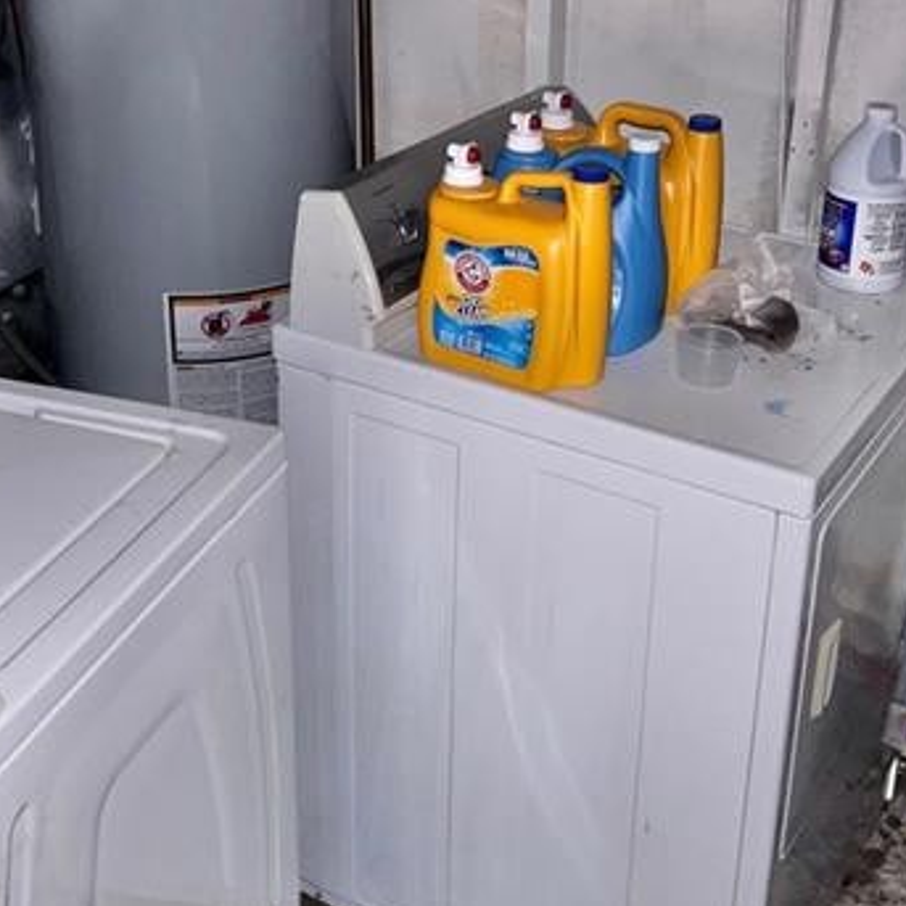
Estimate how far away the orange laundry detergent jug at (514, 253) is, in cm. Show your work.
Opposite edges: (474, 142), (474, 377)
Physical size ≈ 24.8 cm
Size in pixels = 377 − 142 = 235 px
Focal length ≈ 1520 px
Depth = focal length × physical size / size in pixels = 1520 × 24.8 / 235 = 160.4 cm
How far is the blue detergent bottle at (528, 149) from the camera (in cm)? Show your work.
Opposite edges: (526, 109), (526, 173)
Physical size ≈ 7.1 cm
Size in pixels = 173 − 109 = 64 px
Depth = focal length × physical size / size in pixels = 1520 × 7.1 / 64 = 168.6 cm
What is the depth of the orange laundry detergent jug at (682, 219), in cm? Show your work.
Opposite edges: (606, 106), (686, 298)
Physical size ≈ 24.9 cm
Size in pixels = √((686 − 606)² + (298 − 106)²) = 208 px
Depth = focal length × physical size / size in pixels = 1520 × 24.9 / 208 = 182.0 cm
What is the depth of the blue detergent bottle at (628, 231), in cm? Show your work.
Opposite edges: (592, 146), (640, 350)
Physical size ≈ 23.4 cm
Size in pixels = √((640 − 592)² + (350 − 146)²) = 210 px
Depth = focal length × physical size / size in pixels = 1520 × 23.4 / 210 = 169.4 cm
